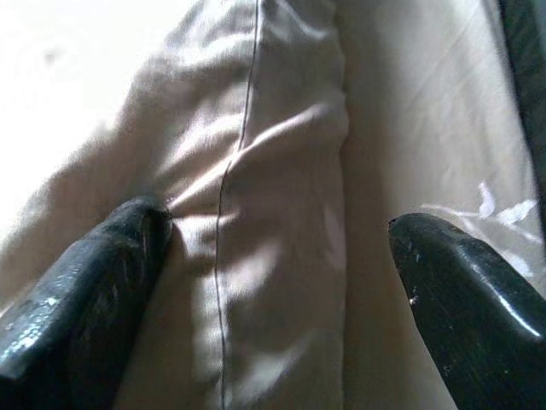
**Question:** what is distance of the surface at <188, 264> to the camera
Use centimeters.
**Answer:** 9.4 cm

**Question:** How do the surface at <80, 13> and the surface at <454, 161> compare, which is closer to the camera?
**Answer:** the surface at <80, 13>

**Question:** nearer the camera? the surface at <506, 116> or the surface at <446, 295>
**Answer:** the surface at <446, 295>

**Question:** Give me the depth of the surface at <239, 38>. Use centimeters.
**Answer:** 12.2 cm

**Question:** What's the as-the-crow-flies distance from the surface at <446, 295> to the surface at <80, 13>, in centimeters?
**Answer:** 14.4 cm

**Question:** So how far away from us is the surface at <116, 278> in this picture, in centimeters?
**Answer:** 6.8 cm

